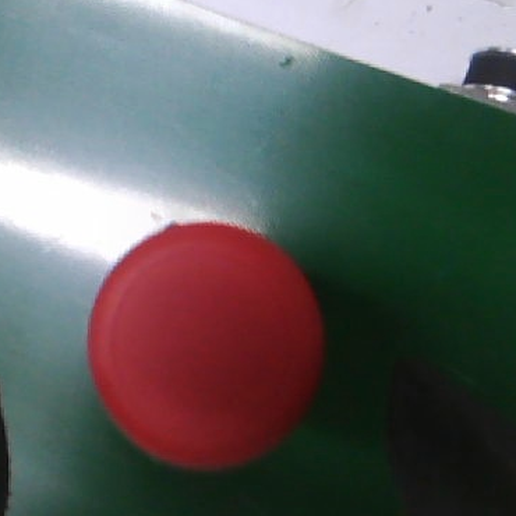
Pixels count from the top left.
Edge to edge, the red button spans 43 millimeters.
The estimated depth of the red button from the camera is 121 millimeters.
